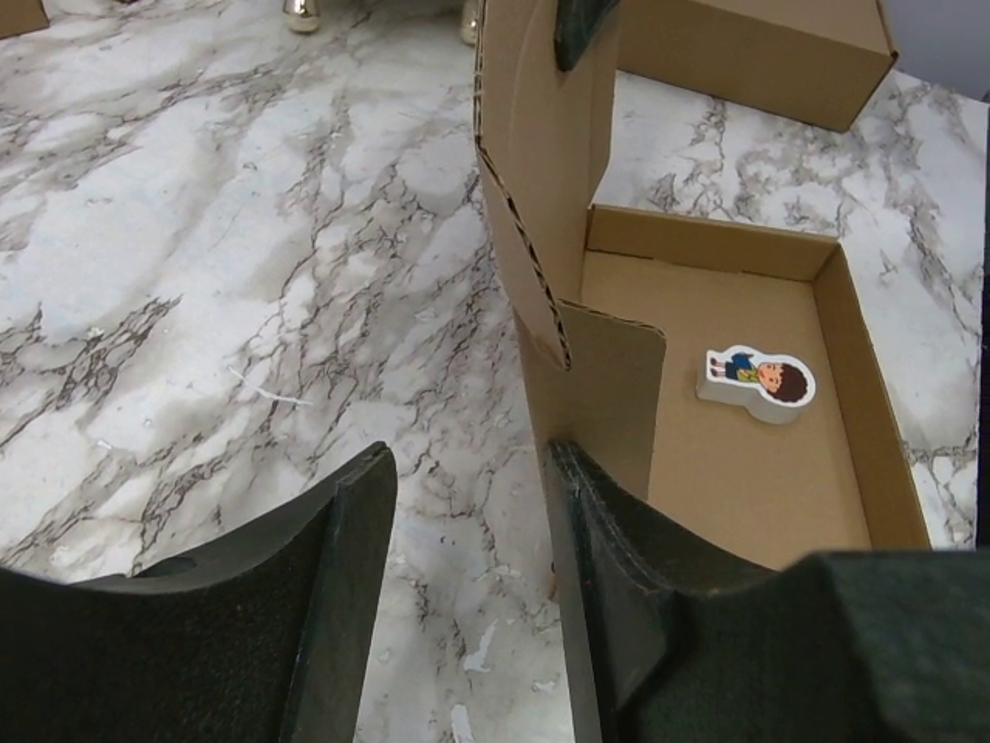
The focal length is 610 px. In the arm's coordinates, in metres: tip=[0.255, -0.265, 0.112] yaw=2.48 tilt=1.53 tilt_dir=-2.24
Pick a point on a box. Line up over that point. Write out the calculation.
Box: at (806, 61)
Going straight down, the gripper lands at: (444, 588)
Error right in the image ≈ 0.238 m
Error up in the image ≈ 0.362 m
Image right, in the arm's axes = (cos(yaw), sin(yaw)) = (cos(2.48), sin(2.48)) = (-0.789, 0.614)
Image up, in the arm's axes = (-sin(yaw), cos(yaw)) = (-0.614, -0.789)
Move = error right * image right + error up * image up = 0.238 * (-0.789, 0.614) + 0.362 * (-0.614, -0.789) = (-0.410, -0.139) m
Target = tip + move = (0.255, -0.265) + (-0.410, -0.139) = (-0.155, -0.404) m
Distance to move = sqrt((-0.410)^2 + (-0.139)^2) = 0.433 m
Lined up already (within 0.02 m)? 0.433 >= 0.02, so no
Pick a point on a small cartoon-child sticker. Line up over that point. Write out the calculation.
Small cartoon-child sticker: at (771, 386)
Going straight down, the gripper lands at: (444, 588)
Error right in the image ≈ 0.146 m
Error up in the image ≈ 0.089 m
Image right, in the arm's axes = (cos(yaw), sin(yaw)) = (cos(2.48), sin(2.48)) = (-0.789, 0.614)
Image up, in the arm's axes = (-sin(yaw), cos(yaw)) = (-0.614, -0.789)
Move = error right * image right + error up * image up = 0.146 * (-0.789, 0.614) + 0.089 * (-0.614, -0.789) = (-0.170, 0.019) m
Target = tip + move = (0.255, -0.265) + (-0.170, 0.019) = (0.085, -0.246) m
Distance to move = sqrt((-0.170)^2 + 0.019^2) = 0.171 m
Lined up already (within 0.02 m)? 0.171 >= 0.02, so no
